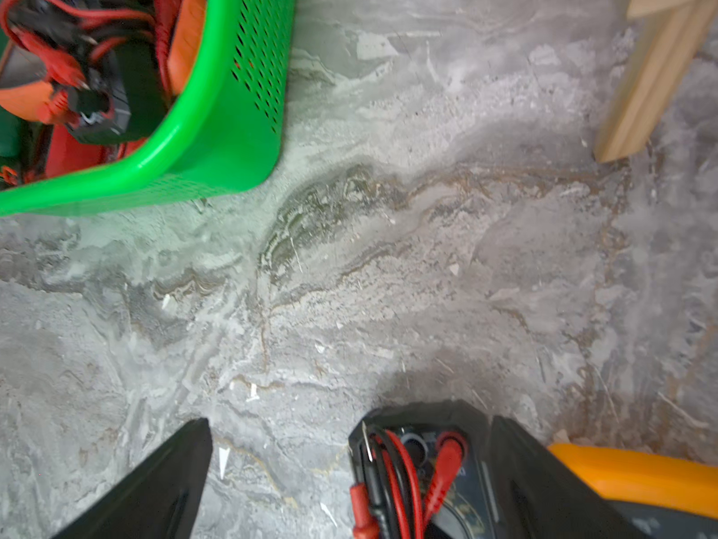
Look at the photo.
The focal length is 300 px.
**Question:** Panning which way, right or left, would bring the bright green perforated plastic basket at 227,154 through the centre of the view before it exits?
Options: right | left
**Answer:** left

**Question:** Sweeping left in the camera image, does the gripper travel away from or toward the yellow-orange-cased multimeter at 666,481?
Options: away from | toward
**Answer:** away from

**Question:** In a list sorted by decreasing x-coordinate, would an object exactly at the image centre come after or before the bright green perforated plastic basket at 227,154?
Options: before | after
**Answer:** before

